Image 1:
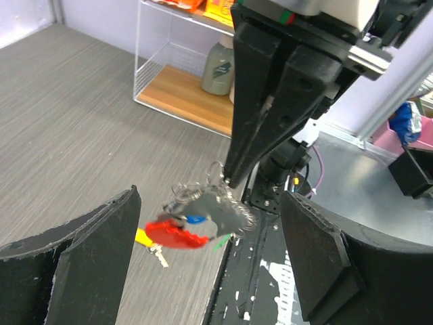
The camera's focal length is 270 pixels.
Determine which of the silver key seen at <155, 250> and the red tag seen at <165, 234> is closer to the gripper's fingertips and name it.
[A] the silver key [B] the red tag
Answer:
B
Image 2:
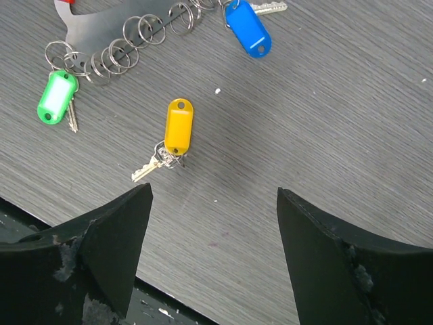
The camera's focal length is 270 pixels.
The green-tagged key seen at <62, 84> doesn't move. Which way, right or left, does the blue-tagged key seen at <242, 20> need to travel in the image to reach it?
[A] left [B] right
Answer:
A
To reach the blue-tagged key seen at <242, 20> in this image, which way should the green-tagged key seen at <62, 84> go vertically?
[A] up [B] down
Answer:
A
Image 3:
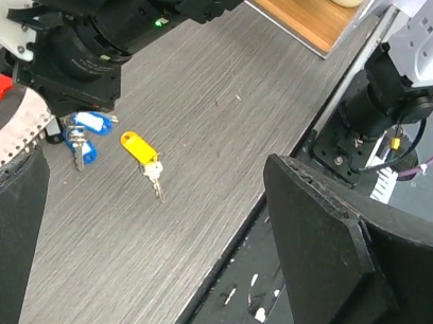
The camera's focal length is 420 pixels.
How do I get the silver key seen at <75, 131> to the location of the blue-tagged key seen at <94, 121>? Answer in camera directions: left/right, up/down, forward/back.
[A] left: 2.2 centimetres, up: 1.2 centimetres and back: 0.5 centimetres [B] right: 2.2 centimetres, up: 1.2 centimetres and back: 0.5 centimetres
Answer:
B
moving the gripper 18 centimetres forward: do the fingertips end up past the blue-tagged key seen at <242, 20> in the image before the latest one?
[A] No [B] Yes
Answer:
B
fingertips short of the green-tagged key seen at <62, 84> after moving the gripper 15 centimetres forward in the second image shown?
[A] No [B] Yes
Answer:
A
